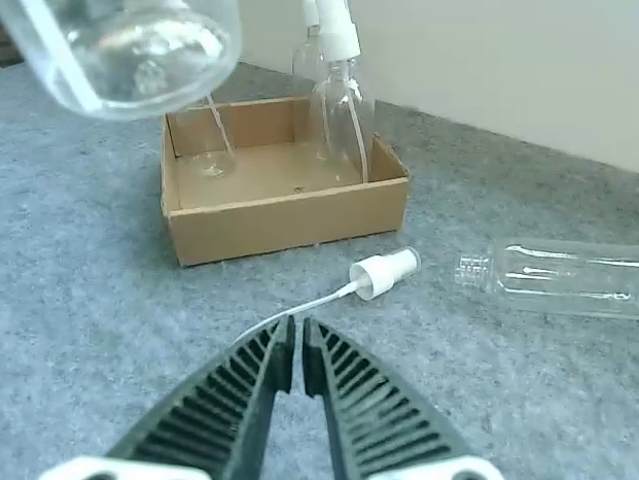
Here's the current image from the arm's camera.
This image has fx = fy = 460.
Distance (the uncapped bottle near column 561, row 280, the box near column 288, row 224) = 17.0 centimetres
the point at column 316, row 217–the point at column 627, row 116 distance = 26.9 centimetres
the box near column 288, row 224 depth value = 28.7 centimetres
measured depth of the uncapped bottle near column 561, row 280 = 27.9 centimetres
Euclidean the point at column 273, row 270–the point at column 353, row 229 = 6.0 centimetres
the point at column 584, row 316 camera range = 25.7 centimetres
the point at column 505, row 408 depth (from camera) = 21.4 centimetres
the point at column 459, row 404 or the point at column 273, row 270 in front = the point at column 459, row 404
